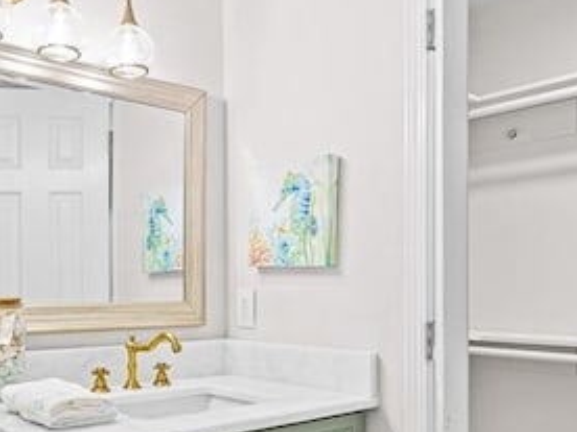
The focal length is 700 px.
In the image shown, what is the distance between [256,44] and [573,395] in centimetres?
195

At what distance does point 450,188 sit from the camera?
4.01ft

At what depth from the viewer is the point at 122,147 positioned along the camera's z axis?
213 centimetres

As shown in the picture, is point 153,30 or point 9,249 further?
point 153,30

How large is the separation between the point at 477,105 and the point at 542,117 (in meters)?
0.26

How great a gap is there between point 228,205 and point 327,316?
571 mm

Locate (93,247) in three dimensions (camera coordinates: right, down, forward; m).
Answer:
(-0.58, 0.09, 2.02)

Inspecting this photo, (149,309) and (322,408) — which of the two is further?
(149,309)

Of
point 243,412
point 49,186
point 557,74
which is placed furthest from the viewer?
point 557,74

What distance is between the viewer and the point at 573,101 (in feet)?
10.2

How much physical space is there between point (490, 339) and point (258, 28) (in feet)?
5.46

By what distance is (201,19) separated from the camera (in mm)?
2410

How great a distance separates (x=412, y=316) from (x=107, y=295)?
0.88 metres

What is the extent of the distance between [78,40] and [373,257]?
3.36 ft

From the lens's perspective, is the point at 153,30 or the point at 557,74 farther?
the point at 557,74

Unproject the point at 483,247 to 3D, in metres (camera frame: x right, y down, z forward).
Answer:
(0.85, 0.16, 3.34)

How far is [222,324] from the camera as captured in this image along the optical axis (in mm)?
2335

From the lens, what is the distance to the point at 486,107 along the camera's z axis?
3202 millimetres

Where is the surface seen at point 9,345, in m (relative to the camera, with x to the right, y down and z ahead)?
(-0.71, 0.33, 1.67)

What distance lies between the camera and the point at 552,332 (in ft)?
10.1

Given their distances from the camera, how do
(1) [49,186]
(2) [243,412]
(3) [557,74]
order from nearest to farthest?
(2) [243,412], (1) [49,186], (3) [557,74]

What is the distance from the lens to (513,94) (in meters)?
3.11

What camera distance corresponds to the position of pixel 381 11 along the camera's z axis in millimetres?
2002
